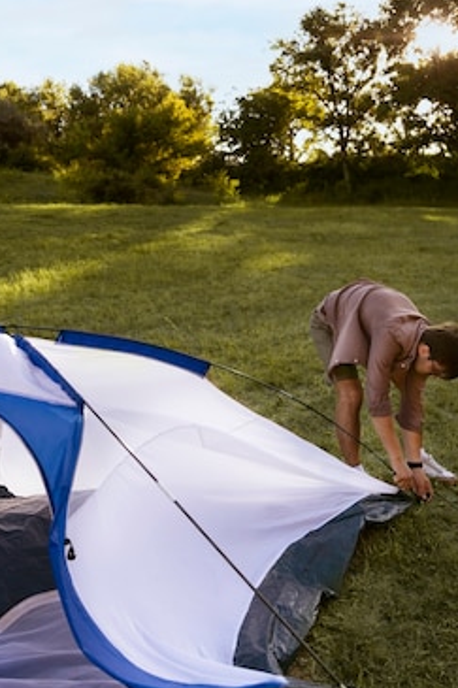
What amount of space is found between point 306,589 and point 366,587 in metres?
0.33

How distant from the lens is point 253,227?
18962 mm

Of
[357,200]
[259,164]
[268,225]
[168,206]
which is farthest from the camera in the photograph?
[259,164]

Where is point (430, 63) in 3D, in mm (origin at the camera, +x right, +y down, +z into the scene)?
(7031, -9778, 30103)

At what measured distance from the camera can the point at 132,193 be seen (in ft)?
84.5

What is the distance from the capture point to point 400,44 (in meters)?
33.2

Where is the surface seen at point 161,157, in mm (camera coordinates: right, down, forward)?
(-2135, -5867, 27597)

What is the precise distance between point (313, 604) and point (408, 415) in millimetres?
1232

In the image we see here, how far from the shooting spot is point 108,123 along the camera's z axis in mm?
27530

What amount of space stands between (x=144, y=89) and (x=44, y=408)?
47228 mm

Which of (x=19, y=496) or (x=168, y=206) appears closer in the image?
(x=19, y=496)

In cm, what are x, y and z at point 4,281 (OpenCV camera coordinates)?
(-288, -81, 1147)

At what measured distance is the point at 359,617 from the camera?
3.96 m

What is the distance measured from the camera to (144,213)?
66.4ft

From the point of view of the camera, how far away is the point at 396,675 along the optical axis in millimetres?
3565

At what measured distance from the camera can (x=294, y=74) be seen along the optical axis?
122ft

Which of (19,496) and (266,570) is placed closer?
(266,570)

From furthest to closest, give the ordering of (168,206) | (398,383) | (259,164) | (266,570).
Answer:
(259,164) > (168,206) > (398,383) > (266,570)

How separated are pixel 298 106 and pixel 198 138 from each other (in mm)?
11440

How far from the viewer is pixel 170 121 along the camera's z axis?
2760 centimetres

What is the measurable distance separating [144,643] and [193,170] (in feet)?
104

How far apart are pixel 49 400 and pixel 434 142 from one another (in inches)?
1185

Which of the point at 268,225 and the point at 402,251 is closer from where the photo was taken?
the point at 402,251
